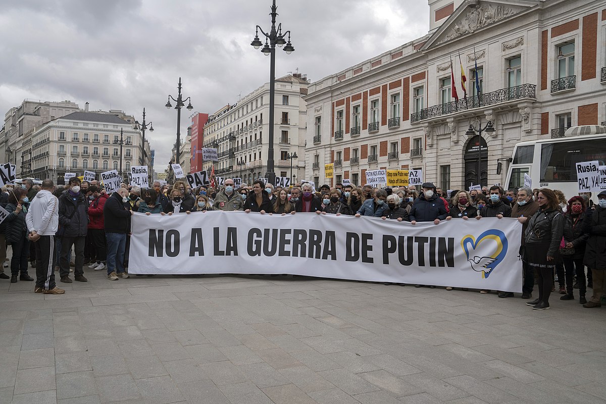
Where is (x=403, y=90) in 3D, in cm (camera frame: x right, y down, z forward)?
(802, -890, 4034)

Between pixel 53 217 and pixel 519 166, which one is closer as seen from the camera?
pixel 53 217

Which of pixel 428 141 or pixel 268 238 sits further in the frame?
pixel 428 141

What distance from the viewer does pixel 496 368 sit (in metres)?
4.95

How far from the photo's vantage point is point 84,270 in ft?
35.3

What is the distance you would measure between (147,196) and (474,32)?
28.7m

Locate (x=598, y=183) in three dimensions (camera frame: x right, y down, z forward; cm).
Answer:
(525, -34, 901)

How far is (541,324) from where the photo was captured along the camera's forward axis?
6777 mm

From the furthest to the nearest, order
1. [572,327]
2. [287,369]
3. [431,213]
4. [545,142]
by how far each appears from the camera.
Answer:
[545,142]
[431,213]
[572,327]
[287,369]

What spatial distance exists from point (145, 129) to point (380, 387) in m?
35.6

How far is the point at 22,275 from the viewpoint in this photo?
945cm

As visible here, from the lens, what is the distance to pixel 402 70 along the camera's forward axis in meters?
40.4

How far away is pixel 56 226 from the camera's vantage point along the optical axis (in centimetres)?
834

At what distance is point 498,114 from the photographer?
3130cm

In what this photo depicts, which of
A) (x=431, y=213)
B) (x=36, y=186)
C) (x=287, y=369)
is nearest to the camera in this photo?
(x=287, y=369)

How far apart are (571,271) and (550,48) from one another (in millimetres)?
23932

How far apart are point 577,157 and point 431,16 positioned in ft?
84.5

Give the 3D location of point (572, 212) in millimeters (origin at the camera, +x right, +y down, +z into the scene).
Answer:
(4767, 192, 8969)

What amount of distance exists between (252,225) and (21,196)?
4.47m

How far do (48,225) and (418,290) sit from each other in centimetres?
637

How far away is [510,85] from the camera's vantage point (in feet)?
102

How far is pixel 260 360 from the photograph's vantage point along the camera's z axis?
504cm

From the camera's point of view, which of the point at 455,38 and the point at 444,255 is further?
the point at 455,38
